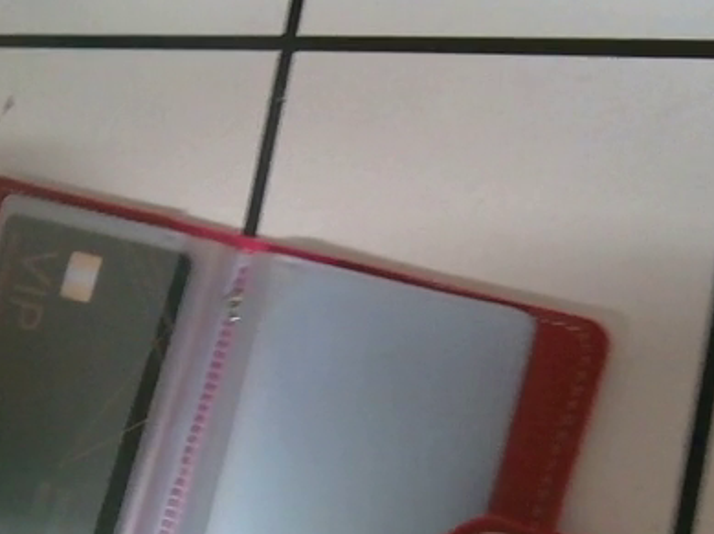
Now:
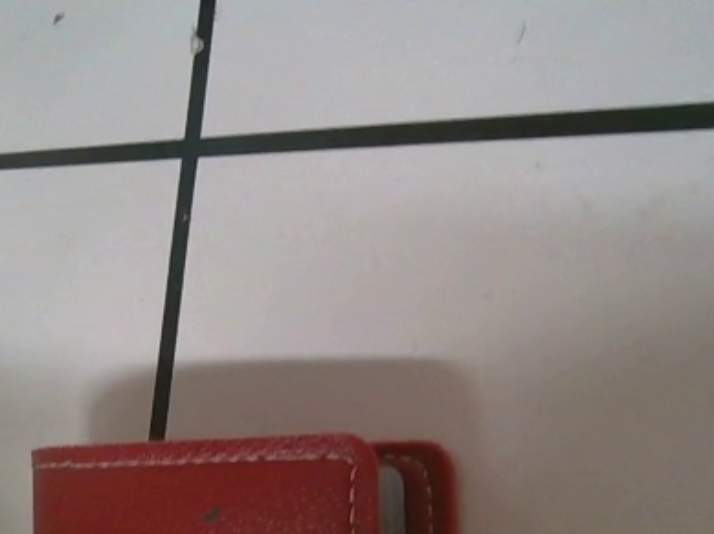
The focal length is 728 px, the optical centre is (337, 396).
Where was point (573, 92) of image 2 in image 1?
[614, 25]
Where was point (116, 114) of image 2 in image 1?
[217, 10]
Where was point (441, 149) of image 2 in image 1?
[507, 60]
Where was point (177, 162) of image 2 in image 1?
[274, 53]
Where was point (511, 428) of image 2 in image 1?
[551, 270]
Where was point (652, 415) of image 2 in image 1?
[658, 261]
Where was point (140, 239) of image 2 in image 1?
[234, 115]
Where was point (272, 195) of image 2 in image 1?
[361, 86]
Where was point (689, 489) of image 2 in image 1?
[682, 313]
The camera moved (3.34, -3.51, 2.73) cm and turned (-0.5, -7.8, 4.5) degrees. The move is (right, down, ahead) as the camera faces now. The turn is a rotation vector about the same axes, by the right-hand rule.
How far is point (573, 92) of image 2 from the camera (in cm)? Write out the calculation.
Match in image 1: (614, 25)
Lens distortion: small
With the camera's turn undone = (614, 25) rotated by (0.5, 7.8, -4.5) degrees = (703, -32)
Parallax in x = 703 − 573 = 130 px
Pixels from centre = 703 − 337 = 366 px
Depth = (focal length × move right − pixels from centre × move ahead) ÷ parallax = (728 × 3.34 − 366 × 2.73) ÷ 130 = (2431.52 − 999.18) ÷ 130 = 1432.34 ÷ 130 = 11.0 cm
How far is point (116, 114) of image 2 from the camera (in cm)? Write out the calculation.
Match in image 1: (217, 10)
Lens distortion: small
With the camera's turn undone = (217, 10) rotated by (0.5, 7.8, -4.5) degrees = (287, 15)
Parallax in x = 287 − 116 = 171 px
Pixels from centre = 287 − 337 = -50 px
Depth = (focal length × move right − pixels from centre × move ahead) ÷ parallax = (728 × 3.34 − (-50) × 2.73) ÷ 171 = (2431.52 − (-136.5)) ÷ 171 = 2568.02 ÷ 171 = 15.0 cm
